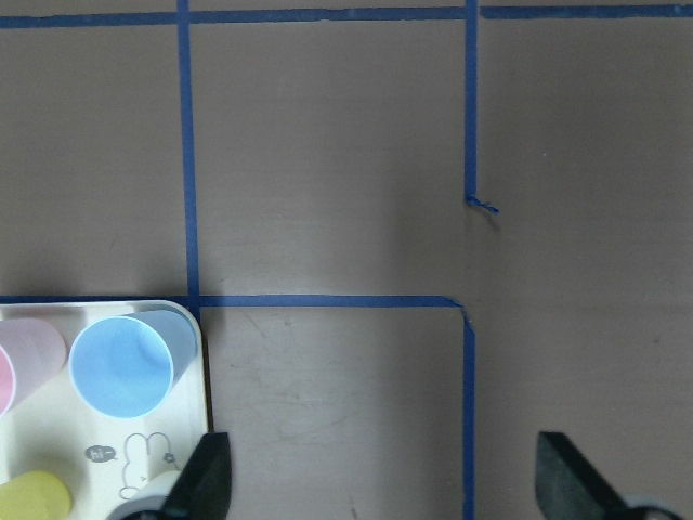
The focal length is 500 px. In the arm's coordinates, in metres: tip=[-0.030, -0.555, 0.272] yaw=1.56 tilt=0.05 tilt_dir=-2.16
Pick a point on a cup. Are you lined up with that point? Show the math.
Cup: at (128, 360)
Where the gripper would land: (377, 303)
Error right in the image: about -0.202 m
Error up in the image: about -0.038 m
Image right, in the arm's axes = (cos(yaw), sin(yaw)) = (cos(1.56), sin(1.56)) = (0.011, 1.000)
Image up, in the arm's axes = (-sin(yaw), cos(yaw)) = (-1.000, 0.011)
Move = error right * image right + error up * image up = -0.202 * (0.011, 1.000) + (-0.038) * (-1.000, 0.011) = (0.036, -0.202) m
New position = tip + move = (-0.030, -0.555) + (0.036, -0.202) = (0.006, -0.757) m
Length of the move = sqrt(0.036^2 + (-0.202)^2) = 0.205 m
Lined up (within 0.02 m)? 0.205 >= 0.02, so no
